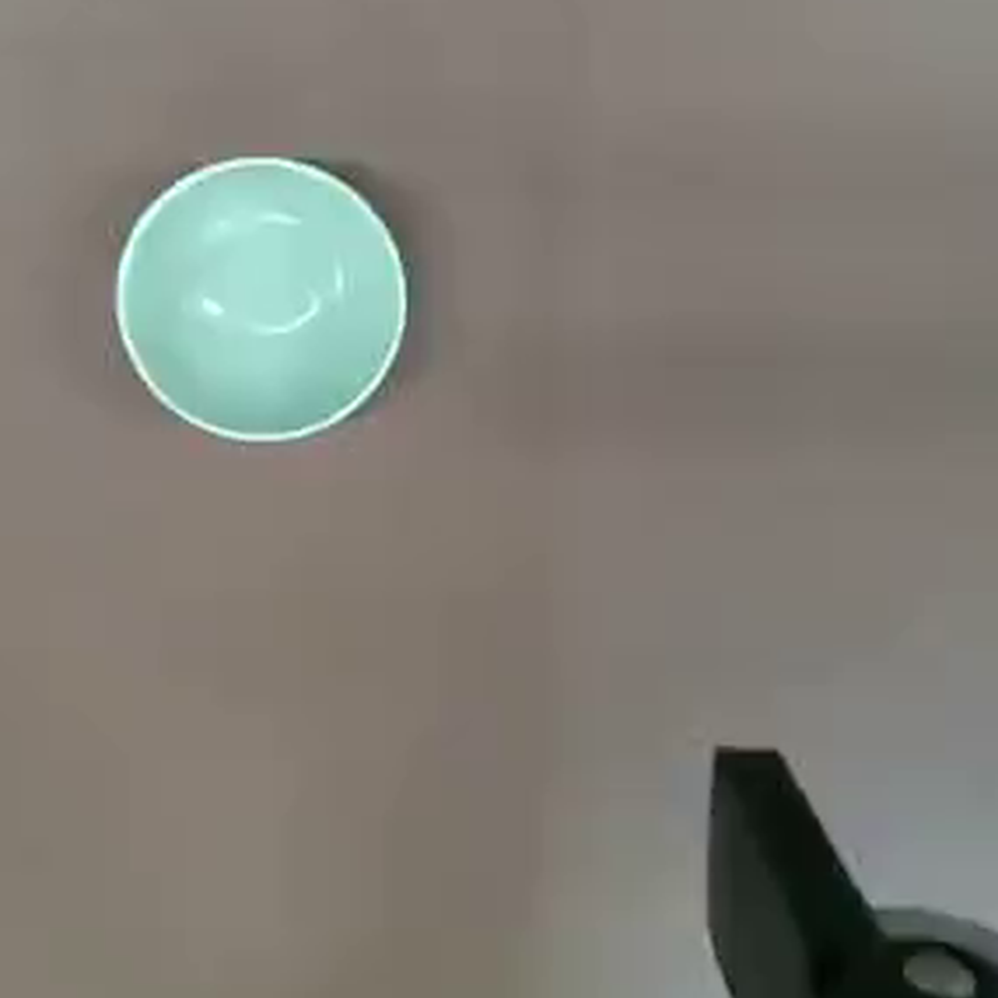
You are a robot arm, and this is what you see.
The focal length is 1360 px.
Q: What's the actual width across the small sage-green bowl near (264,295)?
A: ~12.3 cm
